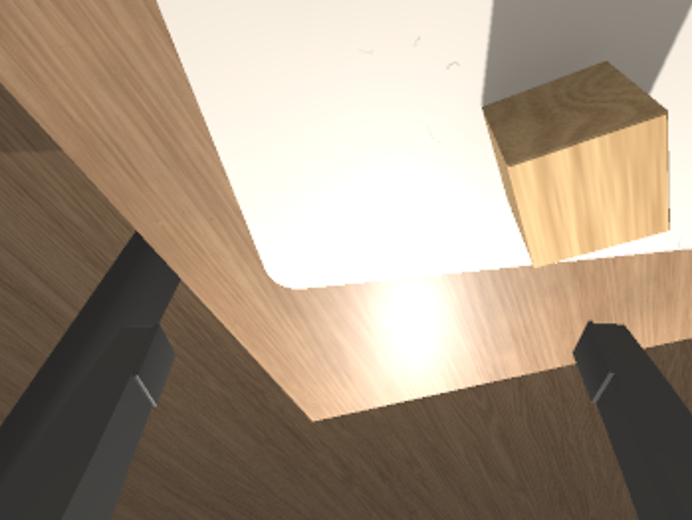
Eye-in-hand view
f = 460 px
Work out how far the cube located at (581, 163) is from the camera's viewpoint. roughly 115 mm
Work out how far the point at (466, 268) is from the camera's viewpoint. roughly 195 mm
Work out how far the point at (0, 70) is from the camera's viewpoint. roughly 154 mm
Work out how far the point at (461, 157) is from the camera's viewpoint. roughly 160 mm
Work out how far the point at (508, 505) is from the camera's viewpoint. roughly 2340 mm
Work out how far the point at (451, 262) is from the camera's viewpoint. roughly 194 mm
